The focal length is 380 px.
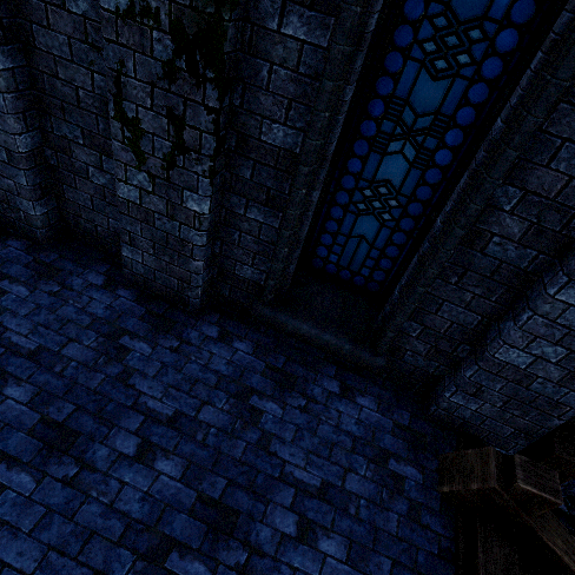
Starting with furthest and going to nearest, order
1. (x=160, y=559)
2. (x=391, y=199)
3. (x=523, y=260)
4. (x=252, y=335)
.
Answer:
1. (x=252, y=335)
2. (x=391, y=199)
3. (x=523, y=260)
4. (x=160, y=559)

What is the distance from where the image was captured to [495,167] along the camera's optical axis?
8.30ft

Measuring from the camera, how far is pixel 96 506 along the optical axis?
2774 mm

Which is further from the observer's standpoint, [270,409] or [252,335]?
[252,335]

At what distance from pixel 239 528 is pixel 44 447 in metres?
1.72

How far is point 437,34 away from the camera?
9.29ft

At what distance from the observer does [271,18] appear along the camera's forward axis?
2.73 meters

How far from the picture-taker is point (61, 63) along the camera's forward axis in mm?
3476

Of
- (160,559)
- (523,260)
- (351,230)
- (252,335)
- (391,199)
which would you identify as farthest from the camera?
(252,335)

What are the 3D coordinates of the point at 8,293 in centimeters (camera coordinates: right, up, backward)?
(-296, -8, -400)

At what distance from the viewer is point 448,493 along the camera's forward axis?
126 inches

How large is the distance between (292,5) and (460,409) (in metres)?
3.81

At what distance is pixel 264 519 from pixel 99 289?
10.00 feet

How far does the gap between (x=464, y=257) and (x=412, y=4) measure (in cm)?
189

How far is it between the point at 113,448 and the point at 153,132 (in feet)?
8.77

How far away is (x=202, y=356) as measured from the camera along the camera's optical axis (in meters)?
4.00

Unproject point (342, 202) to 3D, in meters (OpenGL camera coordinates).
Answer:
(0.54, 0.83, -3.80)

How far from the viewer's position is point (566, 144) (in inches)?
101

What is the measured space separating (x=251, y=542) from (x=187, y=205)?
115 inches

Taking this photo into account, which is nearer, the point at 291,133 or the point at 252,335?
the point at 291,133

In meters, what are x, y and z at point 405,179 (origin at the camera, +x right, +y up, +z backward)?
(1.07, 0.96, -3.47)

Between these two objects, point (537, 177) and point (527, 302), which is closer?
point (537, 177)

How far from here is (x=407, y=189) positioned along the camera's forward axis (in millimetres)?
3512
